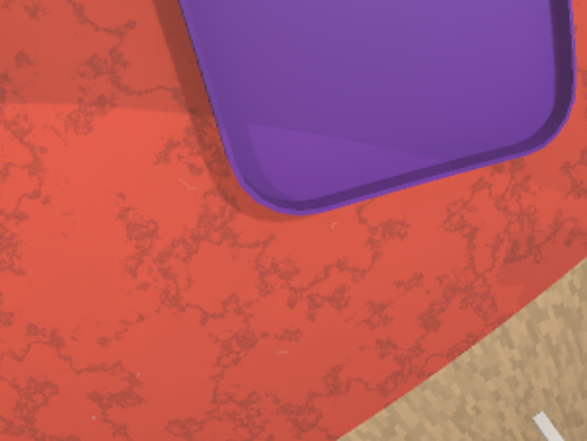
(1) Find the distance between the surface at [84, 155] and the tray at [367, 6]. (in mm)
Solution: 175
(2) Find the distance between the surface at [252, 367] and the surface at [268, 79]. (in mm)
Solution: 200
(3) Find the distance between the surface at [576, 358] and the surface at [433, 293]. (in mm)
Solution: 1635
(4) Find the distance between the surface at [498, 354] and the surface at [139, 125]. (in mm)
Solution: 1538
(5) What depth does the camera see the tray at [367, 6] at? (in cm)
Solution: 28.4
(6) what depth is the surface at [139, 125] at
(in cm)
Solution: 28.3
